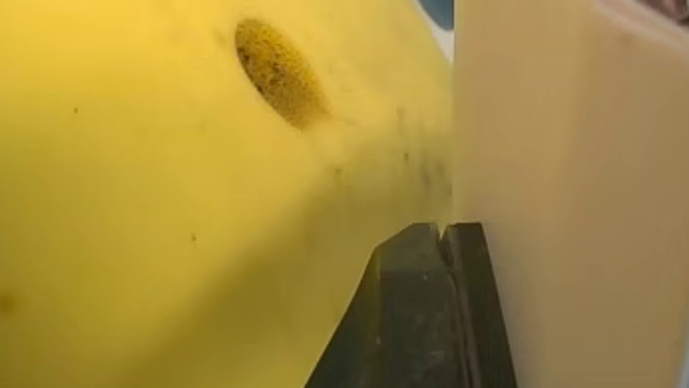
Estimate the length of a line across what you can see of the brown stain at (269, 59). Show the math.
Actual size ~ 3.8 cm
Edge pixels: (242, 23), (315, 120)
Size in the image = sqrt((315 - 242)**2 + (120 - 23)**2) = 121 px
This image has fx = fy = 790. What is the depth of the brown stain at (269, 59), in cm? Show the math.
Depth = focal length * actual size / size in the image = 790 * 3.8 / 121 = 24.8 cm
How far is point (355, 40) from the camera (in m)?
0.298
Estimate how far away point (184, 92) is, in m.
0.205
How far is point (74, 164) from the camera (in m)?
0.166
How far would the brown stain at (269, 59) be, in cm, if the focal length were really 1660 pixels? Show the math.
Depth = focal length * actual size / size in the image = 1660 * 3.8 / 121 = 52.1 cm
